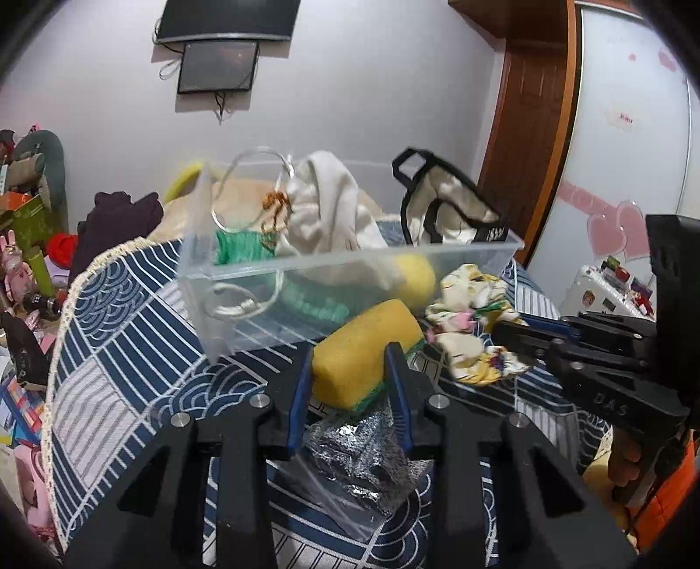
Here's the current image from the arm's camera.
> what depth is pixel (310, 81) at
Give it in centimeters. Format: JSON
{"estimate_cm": 118.8}
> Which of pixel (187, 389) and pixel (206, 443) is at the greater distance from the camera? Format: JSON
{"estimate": "pixel (187, 389)"}
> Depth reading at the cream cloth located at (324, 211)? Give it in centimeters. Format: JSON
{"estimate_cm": 16.2}
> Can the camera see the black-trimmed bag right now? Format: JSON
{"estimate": true}
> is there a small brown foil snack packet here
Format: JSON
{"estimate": false}
